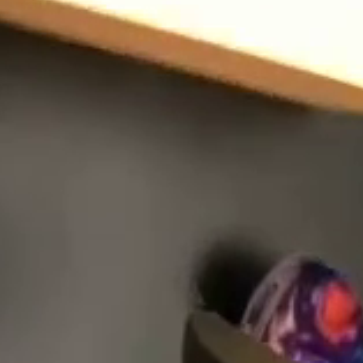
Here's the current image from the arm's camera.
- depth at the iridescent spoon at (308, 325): 214 mm.
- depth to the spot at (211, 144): 237 mm.
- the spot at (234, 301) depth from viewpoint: 240 mm.
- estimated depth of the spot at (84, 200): 223 mm.
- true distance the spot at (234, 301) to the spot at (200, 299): 11 mm.
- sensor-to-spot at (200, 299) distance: 236 mm.
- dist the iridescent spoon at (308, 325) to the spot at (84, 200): 71 mm.
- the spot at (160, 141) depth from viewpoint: 231 mm.
